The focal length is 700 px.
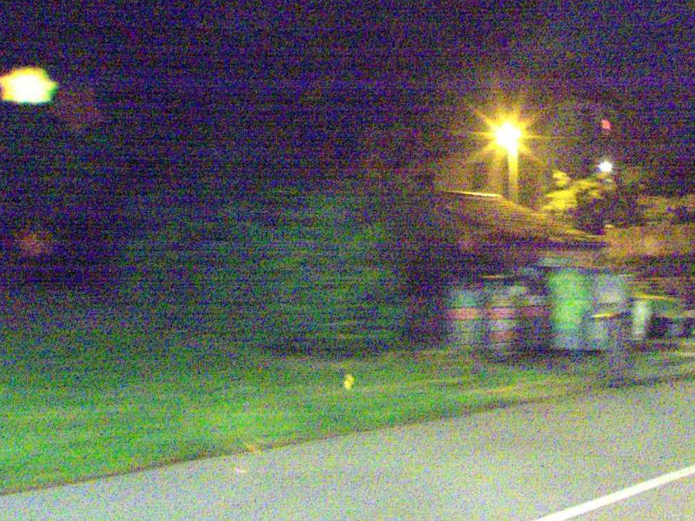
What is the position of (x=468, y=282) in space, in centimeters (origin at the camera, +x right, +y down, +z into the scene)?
(247, 44, 1405)

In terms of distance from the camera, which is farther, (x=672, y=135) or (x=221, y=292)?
(x=672, y=135)

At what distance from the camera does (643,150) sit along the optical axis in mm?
28476

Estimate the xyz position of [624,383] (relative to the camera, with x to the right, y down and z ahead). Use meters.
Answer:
(4.16, 1.78, 10.27)

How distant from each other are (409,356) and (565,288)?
16.9 feet

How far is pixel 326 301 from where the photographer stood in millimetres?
11805

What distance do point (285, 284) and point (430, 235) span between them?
18.4 ft

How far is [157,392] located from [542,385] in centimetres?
526

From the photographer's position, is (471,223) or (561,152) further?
(561,152)

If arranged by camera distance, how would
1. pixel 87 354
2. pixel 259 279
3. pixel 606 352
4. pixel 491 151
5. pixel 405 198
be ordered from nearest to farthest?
pixel 606 352 < pixel 87 354 < pixel 259 279 < pixel 405 198 < pixel 491 151

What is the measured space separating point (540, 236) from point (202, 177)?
909 centimetres

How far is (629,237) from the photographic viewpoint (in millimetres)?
25180

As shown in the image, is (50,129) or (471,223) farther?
(471,223)

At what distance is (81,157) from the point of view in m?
11.7

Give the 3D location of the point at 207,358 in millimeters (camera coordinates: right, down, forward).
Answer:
(-2296, 1569, 11611)

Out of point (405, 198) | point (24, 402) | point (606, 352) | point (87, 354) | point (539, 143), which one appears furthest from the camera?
point (539, 143)

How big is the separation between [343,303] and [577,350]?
259 inches

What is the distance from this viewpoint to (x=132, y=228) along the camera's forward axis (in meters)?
14.1

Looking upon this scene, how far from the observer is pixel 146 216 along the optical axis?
511 inches

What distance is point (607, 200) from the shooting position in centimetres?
3178

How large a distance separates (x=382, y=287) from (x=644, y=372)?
4.76 m

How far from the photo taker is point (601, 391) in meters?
9.56

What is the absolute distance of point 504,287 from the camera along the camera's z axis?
574 inches
